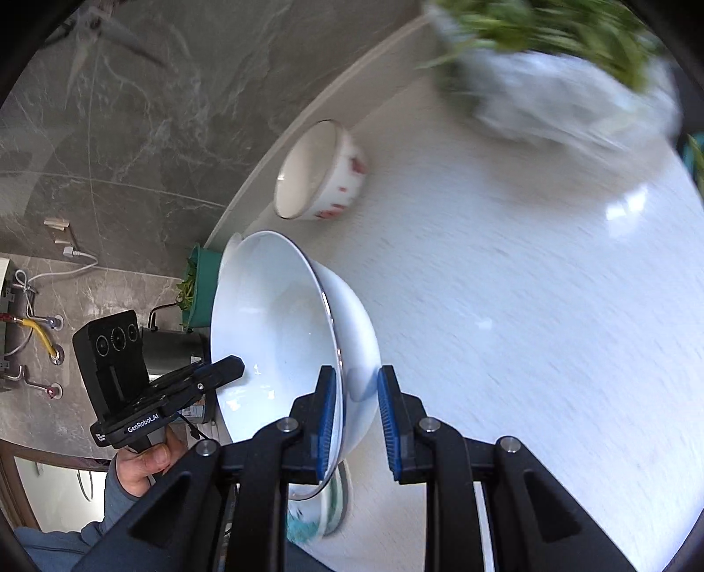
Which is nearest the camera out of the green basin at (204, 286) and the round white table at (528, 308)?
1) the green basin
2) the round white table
2
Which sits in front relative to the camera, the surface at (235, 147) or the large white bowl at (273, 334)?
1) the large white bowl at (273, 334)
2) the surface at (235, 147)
1
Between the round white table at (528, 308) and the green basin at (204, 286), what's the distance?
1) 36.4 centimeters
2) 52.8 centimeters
2
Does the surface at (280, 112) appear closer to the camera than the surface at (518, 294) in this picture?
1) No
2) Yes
1
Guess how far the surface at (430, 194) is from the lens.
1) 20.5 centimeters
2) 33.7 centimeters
1
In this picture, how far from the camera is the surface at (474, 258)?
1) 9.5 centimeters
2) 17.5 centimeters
2
